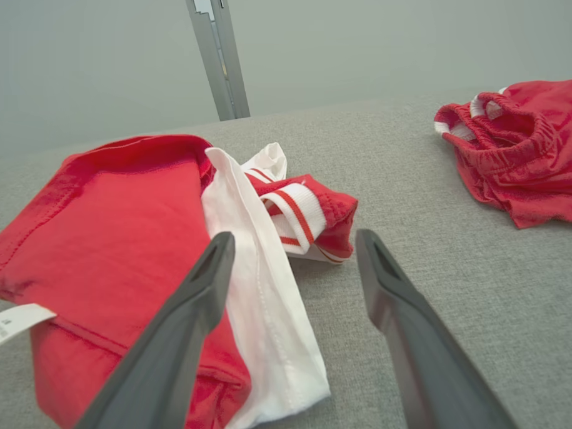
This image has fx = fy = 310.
depth difference (the surface at (29, 220) farther than the surface at (73, 413)) (cm): 7
the garment seen at (134, 242) vs the surface at (115, 129) nearer: garment seen at (134, 242)
deeper of the surface at (115, 289) and the surface at (210, 397): surface at (115, 289)
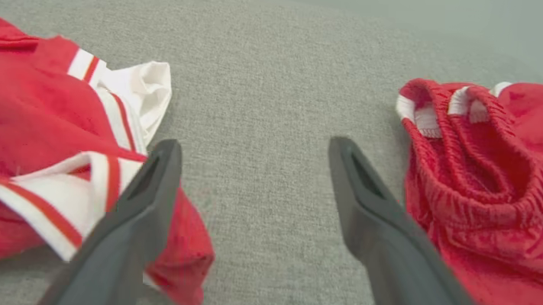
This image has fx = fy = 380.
the surface at (253, 109) vs the elastic waistband seen at (530, 213) nearer: elastic waistband seen at (530, 213)
deeper of the surface at (418, 174) and the surface at (405, 11): surface at (405, 11)
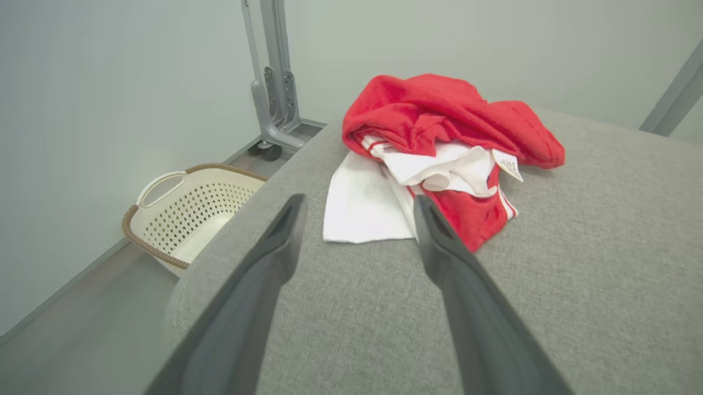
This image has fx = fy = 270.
the basket seen at (187, 217) vs the surface at (442, 280) nearer: surface at (442, 280)
deeper of the surface at (175, 178) and the surface at (318, 202): surface at (175, 178)
